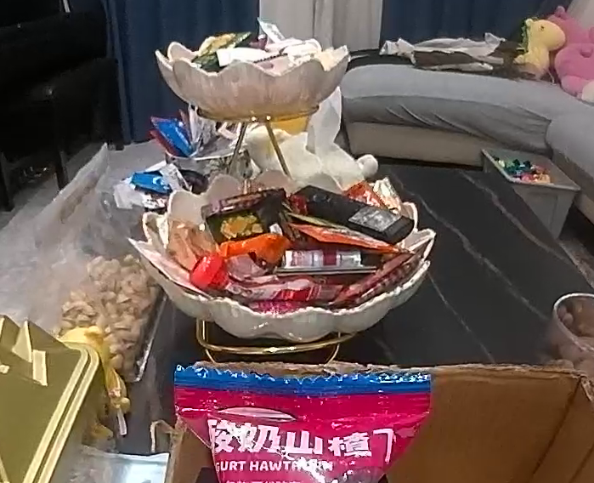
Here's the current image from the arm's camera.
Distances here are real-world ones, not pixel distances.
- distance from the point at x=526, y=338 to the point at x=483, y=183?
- 19.1 inches.
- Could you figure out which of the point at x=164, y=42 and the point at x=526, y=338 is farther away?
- The point at x=164, y=42.
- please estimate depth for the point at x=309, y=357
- 19.3 inches.
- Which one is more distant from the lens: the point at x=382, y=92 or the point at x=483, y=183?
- The point at x=382, y=92.
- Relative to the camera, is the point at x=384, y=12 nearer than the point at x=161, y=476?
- No.
